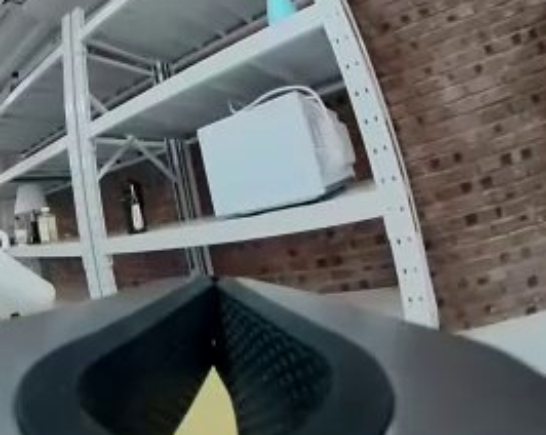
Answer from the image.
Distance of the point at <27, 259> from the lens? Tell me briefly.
230.4 centimetres.
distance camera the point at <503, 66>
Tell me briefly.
That's 95.1 centimetres.
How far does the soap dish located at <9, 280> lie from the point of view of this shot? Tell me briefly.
Close to 19.8 centimetres.
